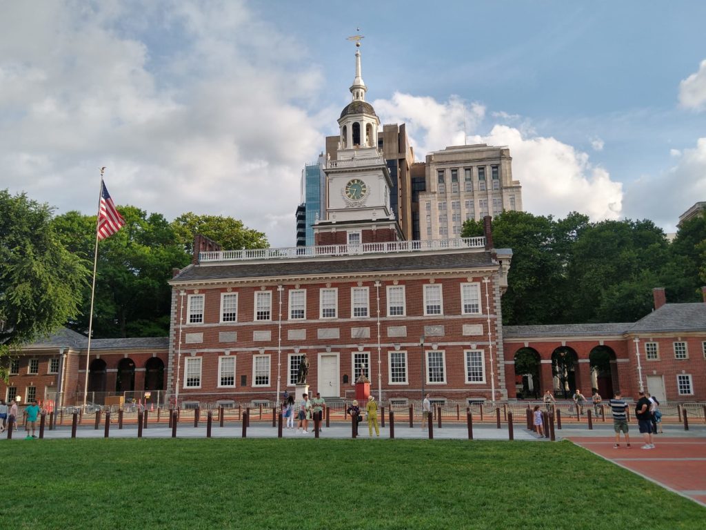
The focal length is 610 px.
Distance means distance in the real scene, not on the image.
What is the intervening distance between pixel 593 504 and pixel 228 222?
5936 cm

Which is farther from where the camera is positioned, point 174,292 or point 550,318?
point 550,318

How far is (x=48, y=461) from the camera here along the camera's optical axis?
15008 mm

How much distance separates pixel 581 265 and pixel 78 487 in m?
50.7

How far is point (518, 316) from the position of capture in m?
55.7

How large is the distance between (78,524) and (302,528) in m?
3.31

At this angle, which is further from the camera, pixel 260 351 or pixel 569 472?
pixel 260 351

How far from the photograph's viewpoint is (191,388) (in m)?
41.3

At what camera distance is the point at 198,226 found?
6619cm

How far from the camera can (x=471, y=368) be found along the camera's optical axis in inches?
1527

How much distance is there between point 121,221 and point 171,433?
18.5 m

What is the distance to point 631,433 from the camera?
2252 centimetres

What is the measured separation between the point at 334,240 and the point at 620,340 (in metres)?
22.0

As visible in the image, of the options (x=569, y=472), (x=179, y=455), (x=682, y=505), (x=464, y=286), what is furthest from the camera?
(x=464, y=286)

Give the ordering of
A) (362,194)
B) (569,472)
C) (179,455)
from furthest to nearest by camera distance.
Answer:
1. (362,194)
2. (179,455)
3. (569,472)

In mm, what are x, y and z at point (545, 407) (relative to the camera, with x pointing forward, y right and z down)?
(32094, 10169, 7540)

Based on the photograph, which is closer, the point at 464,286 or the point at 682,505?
the point at 682,505

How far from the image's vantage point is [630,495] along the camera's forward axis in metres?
10.7

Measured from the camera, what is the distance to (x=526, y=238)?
57.0 metres

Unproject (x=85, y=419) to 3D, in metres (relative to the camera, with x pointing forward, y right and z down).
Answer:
(33.41, -14.77, 8.49)

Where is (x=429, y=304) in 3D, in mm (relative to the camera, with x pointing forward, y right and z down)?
(40125, 5090, 2625)

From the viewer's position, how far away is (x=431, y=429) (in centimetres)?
1989

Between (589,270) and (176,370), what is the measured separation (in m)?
36.2
